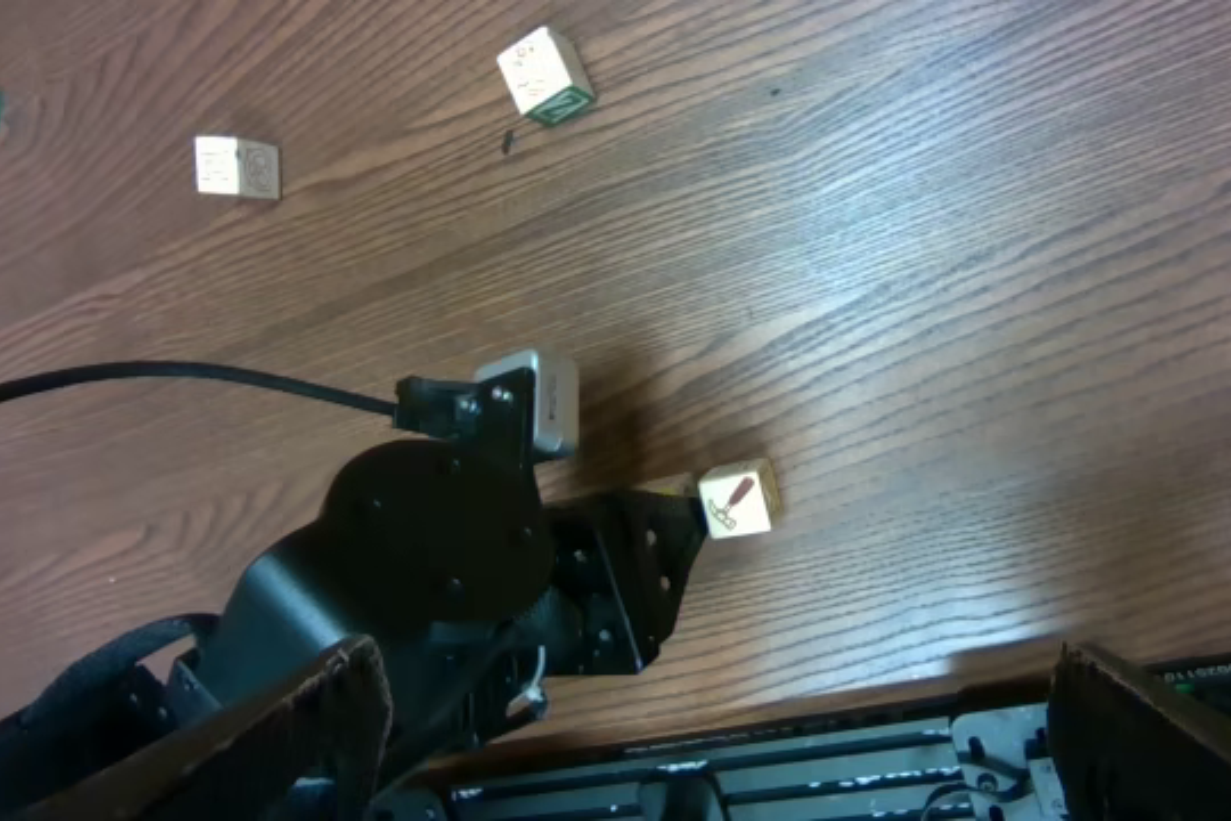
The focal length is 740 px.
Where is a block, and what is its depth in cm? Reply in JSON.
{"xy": [541, 64], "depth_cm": 34.6}
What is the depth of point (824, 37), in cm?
33.8
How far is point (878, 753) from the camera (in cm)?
36.2
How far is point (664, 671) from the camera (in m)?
0.413
